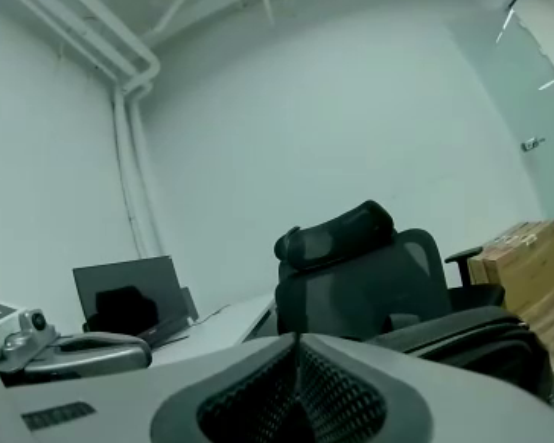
I'd like to know the distance between the spot at (142,35) and the spot at (350,23).
[A] 1.9 m
[B] 0.9 m
A
So how far away from us is the spot at (216,22) in this picture?
[A] 2.0 m
[B] 1.4 m
[C] 1.0 m
A
Estimate the camera's range to the spot at (142,35).
[A] 3.1 m
[B] 0.7 m
[C] 1.5 m
[D] 0.4 m
C
Say the depth of the spot at (350,23).
[A] 0.9 m
[B] 0.6 m
[C] 1.8 m
[D] 1.2 m
C
